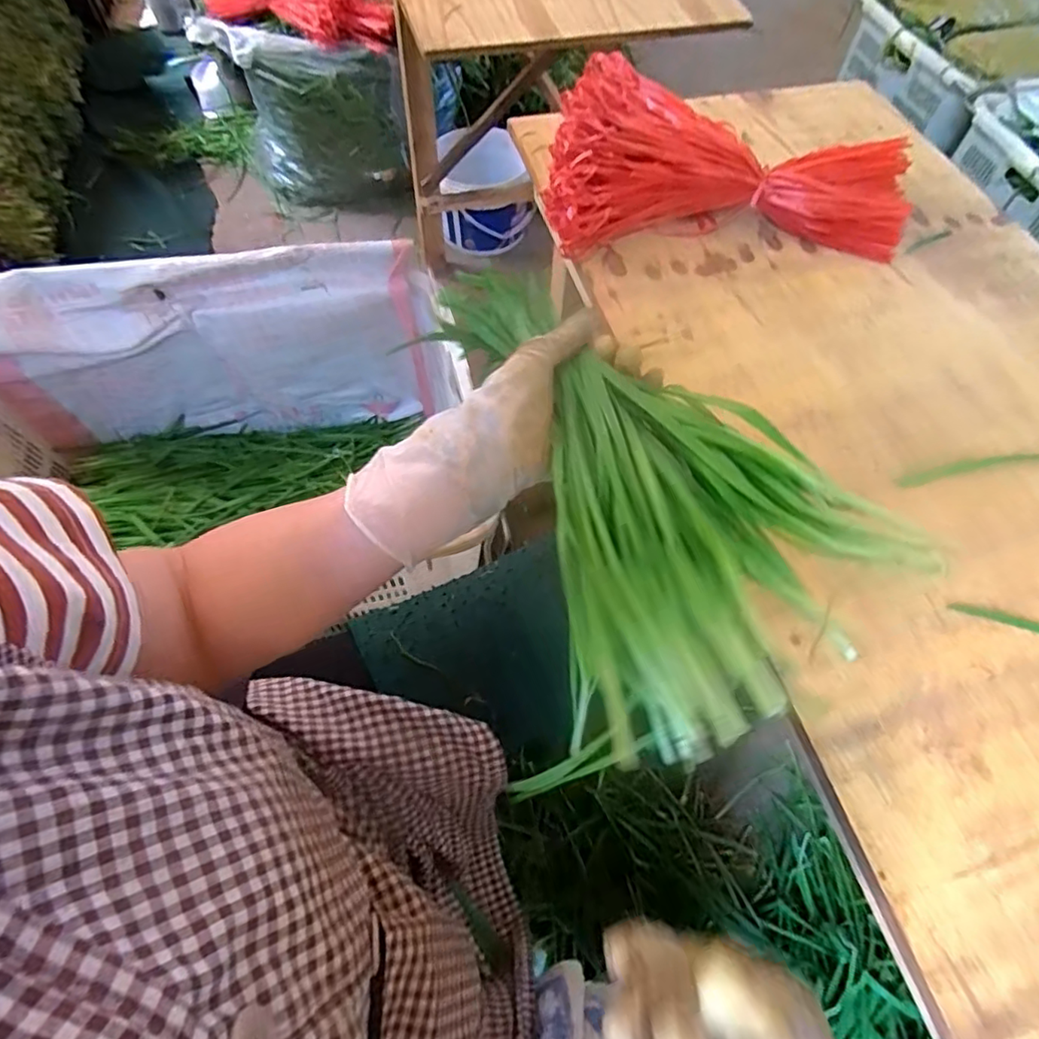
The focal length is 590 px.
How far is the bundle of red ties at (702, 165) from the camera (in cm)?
54.6
